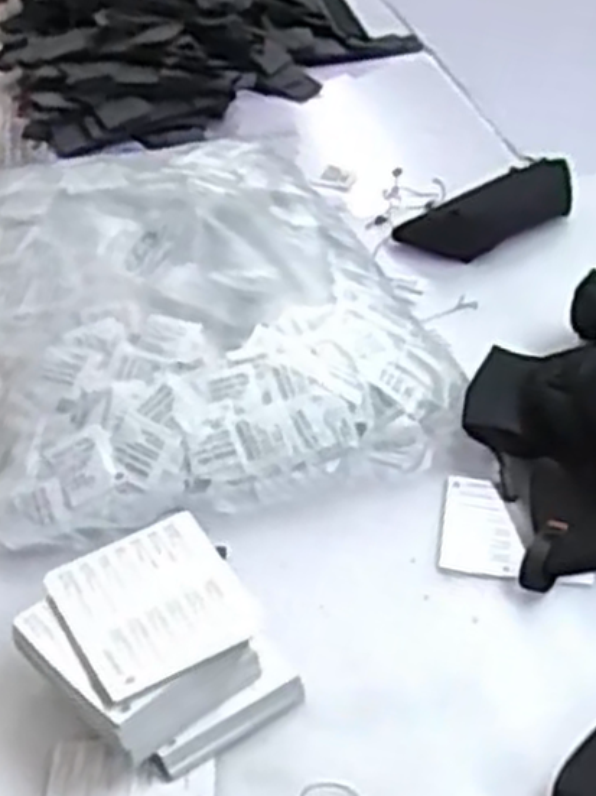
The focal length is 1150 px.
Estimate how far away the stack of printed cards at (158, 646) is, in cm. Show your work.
Edge pixels: (89, 552), (210, 760)
Actual size ≈ 13.6 cm
Size in pixels = √((210 - 89)² + (760 - 552)²) = 241 px
Depth = focal length × actual size / size in pixels = 1150 × 13.6 / 241 = 64.9 cm
